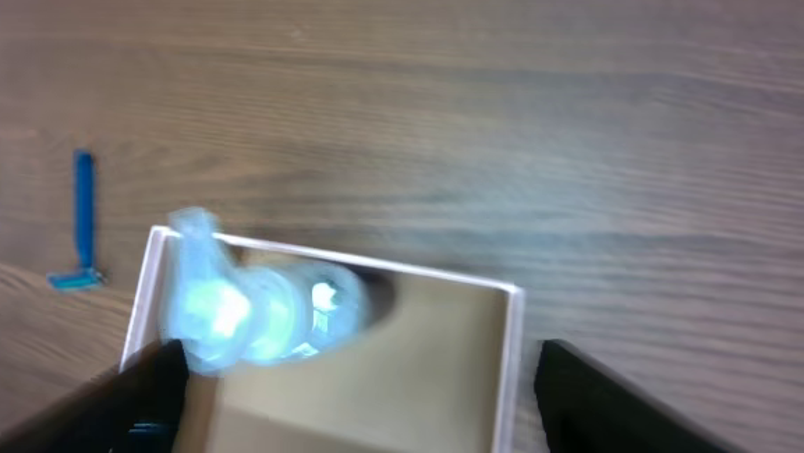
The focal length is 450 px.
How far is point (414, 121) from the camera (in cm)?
32.4
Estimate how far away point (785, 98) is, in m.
0.270
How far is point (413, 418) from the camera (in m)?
0.288
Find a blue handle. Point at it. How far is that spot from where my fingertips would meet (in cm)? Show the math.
Where the fingertips would meet: at (353, 366), depth: about 9.5 cm
Blue handle: at (84, 169), depth: about 37.9 cm
Ahead = object depth - fingertip depth = 37.9 - 9.5 = 28.4 cm
Right of the fingertips: about -22.7 cm
Down from the fingertips: about -6.1 cm
Distance = sqrt(ahead^2 + right^2 + down^2) = sqrt(28.4^2 + (-22.7)^2 + (-6.1)^2) = 36.9 cm
